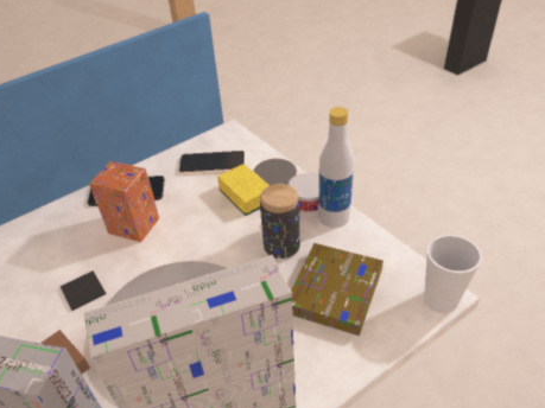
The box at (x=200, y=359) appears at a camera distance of twenty-one inches.
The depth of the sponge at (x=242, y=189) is forty inches.
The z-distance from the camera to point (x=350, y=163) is thirty-five inches.
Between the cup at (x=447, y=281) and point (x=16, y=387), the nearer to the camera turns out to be point (x=16, y=387).
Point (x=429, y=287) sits thirty-two inches from the camera.
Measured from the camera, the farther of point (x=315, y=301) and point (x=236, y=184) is point (x=236, y=184).
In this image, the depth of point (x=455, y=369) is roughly fifty-five inches.
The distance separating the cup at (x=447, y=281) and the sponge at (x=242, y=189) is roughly seventeen inches.
